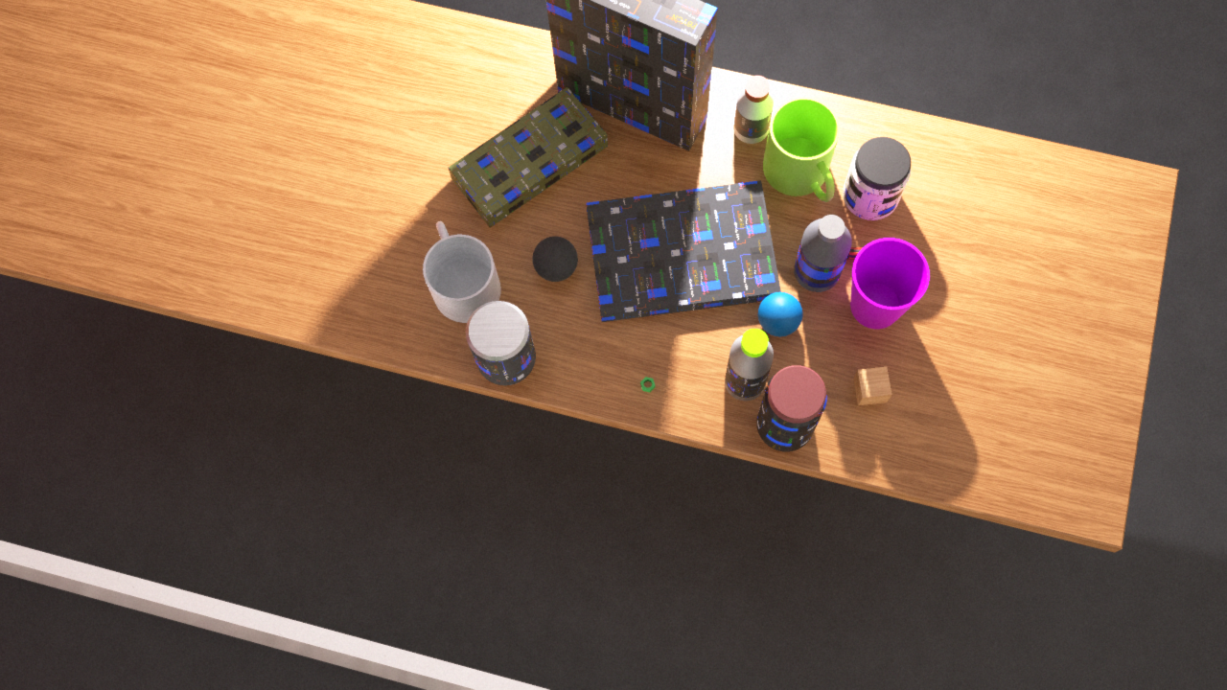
Prompt: distance camera the bottle at 753,110
Measure in centimeters.
Response: 167cm

Prompt: Compute the norm of the vector from the can at 500,342 to the bottle at 753,110. Measure in centimeters.
Response: 44cm

Prompt: is the jar at 877,178 further away than 300cm from cam
True or false?
Response: false

Prompt: Give me the depth of the mug at 801,138. Measure in centimeters.
Response: 174cm

Prompt: From where this photo was taken, how far away is the can at 500,342? Measure in centimeters.
Response: 155cm

Prompt: whats closer to the camera the surface at 743,467 or the surface at 522,317
Response: the surface at 522,317

Prompt: Given 200cm, is the surface at 158,284 nearer the camera than that? True or false?
Response: true

